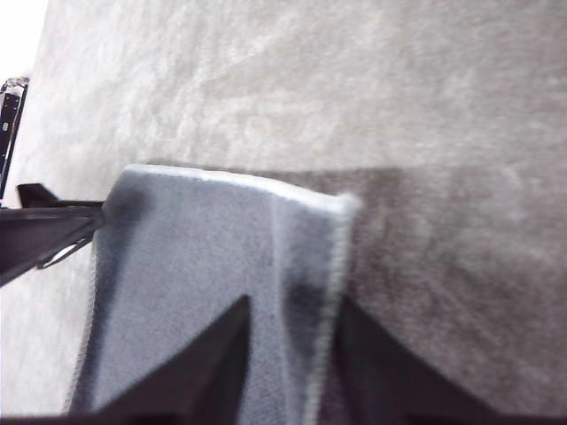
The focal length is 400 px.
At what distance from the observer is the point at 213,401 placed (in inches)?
3.23

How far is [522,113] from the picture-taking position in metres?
0.11

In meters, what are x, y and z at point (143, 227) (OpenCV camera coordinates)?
(-0.096, 0.011, 0.262)

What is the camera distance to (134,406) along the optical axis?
6.9 centimetres

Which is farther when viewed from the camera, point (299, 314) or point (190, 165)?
point (190, 165)

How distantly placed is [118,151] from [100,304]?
0.13 m

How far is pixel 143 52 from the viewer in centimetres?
33.0

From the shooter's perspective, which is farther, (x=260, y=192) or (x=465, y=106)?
(x=260, y=192)

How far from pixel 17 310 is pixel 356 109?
0.52 meters

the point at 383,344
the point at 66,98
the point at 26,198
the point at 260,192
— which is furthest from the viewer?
the point at 66,98

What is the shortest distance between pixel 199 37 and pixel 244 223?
0.15 meters

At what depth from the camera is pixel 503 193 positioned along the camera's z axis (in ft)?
0.36

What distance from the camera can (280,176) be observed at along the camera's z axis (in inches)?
6.99

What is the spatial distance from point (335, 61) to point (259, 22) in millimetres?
70

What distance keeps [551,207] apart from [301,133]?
0.10m

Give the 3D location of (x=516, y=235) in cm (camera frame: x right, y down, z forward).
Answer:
(5.9, 0.6, 10.5)

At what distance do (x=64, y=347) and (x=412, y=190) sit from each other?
0.34 meters

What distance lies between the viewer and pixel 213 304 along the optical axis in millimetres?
192

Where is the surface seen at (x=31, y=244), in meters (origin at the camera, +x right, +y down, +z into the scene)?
(-0.143, 0.018, 0.221)

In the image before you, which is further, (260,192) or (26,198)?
(26,198)

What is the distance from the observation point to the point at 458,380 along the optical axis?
0.358 feet

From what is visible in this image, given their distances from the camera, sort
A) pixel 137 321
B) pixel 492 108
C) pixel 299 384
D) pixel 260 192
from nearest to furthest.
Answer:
pixel 492 108 → pixel 299 384 → pixel 260 192 → pixel 137 321

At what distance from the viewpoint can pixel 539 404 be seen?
0.10m
